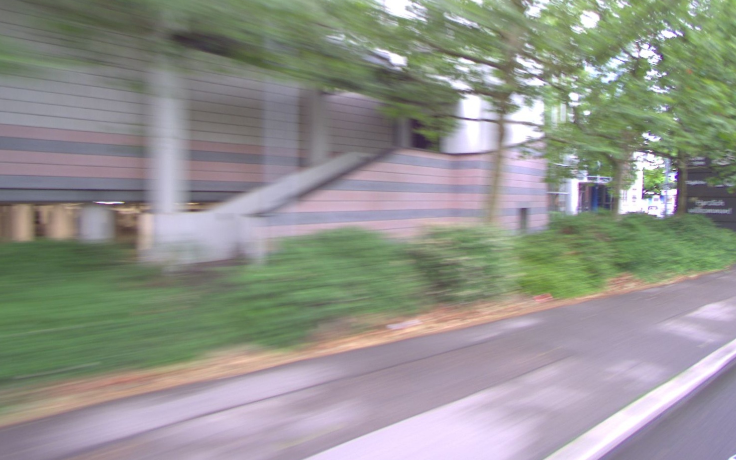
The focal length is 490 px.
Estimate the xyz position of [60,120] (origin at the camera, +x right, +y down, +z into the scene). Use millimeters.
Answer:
(-6744, -2299, 10515)

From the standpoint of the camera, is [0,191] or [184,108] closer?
[0,191]

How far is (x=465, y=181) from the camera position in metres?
16.1

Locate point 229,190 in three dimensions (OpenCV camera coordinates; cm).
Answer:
(-381, -103, 1345)

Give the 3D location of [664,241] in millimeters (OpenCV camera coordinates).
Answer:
(7113, 260, 12165)

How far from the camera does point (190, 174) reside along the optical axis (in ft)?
41.3

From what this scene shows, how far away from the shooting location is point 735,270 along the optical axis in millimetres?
12312

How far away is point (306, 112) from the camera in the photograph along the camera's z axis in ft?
48.8

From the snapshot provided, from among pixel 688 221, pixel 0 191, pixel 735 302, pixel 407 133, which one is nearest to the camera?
pixel 735 302

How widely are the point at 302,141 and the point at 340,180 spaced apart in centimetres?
359

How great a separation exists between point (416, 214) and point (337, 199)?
3603mm

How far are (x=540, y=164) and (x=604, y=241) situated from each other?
11242 mm

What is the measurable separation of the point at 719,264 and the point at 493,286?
938 centimetres

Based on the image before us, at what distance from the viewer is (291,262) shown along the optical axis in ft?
16.8

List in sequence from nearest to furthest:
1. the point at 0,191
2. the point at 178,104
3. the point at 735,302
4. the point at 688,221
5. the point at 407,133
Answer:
the point at 735,302 → the point at 0,191 → the point at 178,104 → the point at 688,221 → the point at 407,133

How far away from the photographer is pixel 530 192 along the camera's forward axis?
19422 millimetres

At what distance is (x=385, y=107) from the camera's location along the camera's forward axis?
798 cm

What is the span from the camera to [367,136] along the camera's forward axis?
16.6m

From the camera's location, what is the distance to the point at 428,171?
49.4 feet

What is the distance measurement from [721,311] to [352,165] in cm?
815

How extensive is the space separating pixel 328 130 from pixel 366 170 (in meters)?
3.46

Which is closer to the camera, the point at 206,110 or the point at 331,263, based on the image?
the point at 331,263

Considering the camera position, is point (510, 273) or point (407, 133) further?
point (407, 133)
